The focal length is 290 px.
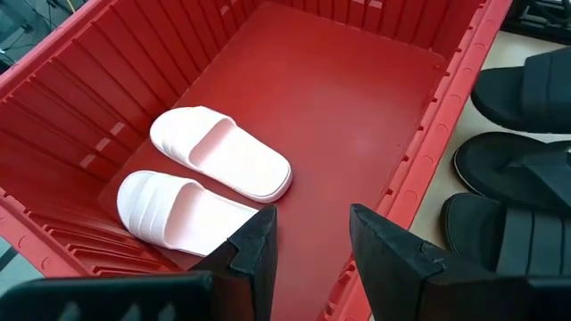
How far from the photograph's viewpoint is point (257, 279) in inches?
2.57

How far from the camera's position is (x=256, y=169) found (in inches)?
16.44

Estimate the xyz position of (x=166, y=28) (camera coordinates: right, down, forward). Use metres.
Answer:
(-0.187, -0.207, 0.441)

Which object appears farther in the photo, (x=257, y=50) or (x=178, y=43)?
(x=257, y=50)

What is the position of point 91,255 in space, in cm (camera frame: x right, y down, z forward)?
(-17.0, 8.0, 24.7)

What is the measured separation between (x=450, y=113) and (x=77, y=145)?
459mm

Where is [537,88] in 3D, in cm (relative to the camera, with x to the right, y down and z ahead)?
(27.4, -8.2, 31.3)

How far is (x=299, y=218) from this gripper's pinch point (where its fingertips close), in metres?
0.307

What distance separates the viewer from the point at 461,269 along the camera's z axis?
60 mm

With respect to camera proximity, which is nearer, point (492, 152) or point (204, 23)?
point (492, 152)

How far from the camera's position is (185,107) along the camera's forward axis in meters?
0.519

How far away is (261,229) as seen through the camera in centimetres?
8.1

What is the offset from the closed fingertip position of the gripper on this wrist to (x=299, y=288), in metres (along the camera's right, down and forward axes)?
(0.005, 0.143, 0.263)

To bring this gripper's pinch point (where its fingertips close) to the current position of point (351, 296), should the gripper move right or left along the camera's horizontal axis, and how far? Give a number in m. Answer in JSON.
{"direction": "right", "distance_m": 0.031}

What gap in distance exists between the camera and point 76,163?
412 mm

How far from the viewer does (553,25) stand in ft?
1.472

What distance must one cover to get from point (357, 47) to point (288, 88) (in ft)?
0.491

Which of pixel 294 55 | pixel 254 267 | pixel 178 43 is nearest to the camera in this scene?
pixel 254 267

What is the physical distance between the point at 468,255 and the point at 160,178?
0.410 m

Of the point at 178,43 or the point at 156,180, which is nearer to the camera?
the point at 156,180

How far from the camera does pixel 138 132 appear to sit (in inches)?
18.90

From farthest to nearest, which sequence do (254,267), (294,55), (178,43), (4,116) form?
(294,55) → (178,43) → (4,116) → (254,267)

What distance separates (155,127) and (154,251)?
193 mm

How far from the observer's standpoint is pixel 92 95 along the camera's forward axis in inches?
15.31

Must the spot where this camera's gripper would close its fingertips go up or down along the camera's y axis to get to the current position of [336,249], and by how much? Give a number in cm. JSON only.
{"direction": "down", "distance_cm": 9.6}

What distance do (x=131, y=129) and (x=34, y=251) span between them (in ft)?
0.909

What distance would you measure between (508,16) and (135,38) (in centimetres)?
59.5
